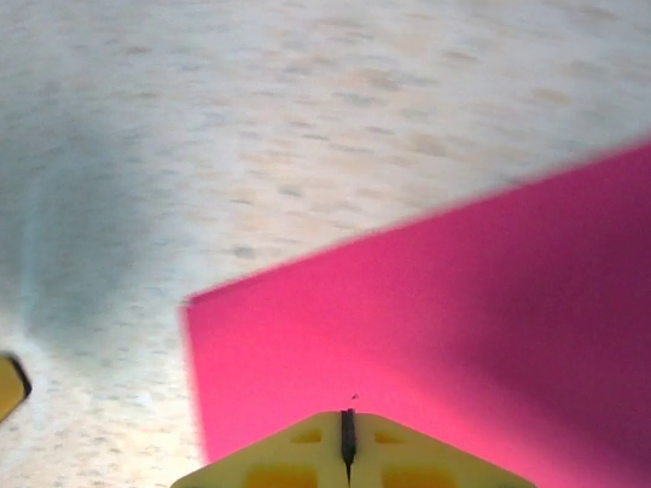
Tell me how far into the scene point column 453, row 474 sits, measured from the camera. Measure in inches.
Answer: approx. 2.6 inches
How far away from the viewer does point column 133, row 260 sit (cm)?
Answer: approx. 18.8 centimeters
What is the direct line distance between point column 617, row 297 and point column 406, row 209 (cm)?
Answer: approx. 5.1 centimeters
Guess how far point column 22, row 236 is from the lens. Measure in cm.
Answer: approx. 24.1 centimeters
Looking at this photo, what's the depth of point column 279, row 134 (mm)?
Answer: approx. 143 millimeters
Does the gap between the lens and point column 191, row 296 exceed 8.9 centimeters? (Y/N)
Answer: Y
